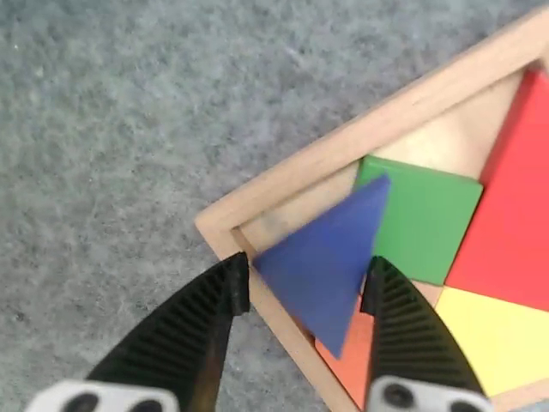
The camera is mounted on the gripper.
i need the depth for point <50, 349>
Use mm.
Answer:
It's roughly 176 mm from the lens.
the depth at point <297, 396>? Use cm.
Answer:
Roughly 17 cm from the viewpoint.
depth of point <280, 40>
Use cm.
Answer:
It's about 12 cm away.
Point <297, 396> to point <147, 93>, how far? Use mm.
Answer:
Looks like 137 mm.
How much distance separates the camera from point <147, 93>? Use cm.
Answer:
I'd say 13 cm.
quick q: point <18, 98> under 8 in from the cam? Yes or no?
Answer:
yes
